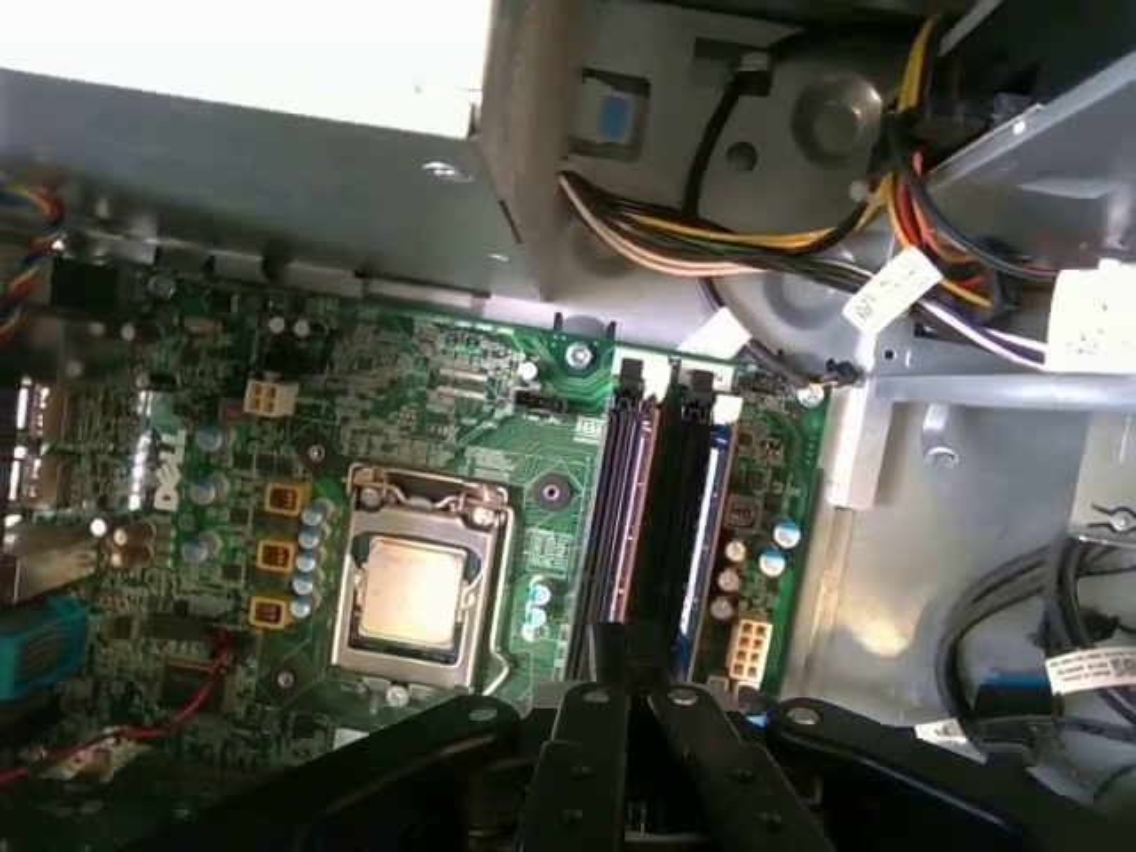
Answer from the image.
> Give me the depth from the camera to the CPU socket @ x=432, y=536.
8.6 inches
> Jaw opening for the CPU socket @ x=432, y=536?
1.9 inches
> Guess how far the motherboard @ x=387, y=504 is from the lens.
8.6 inches
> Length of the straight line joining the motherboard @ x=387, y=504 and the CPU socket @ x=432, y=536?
0.7 inches
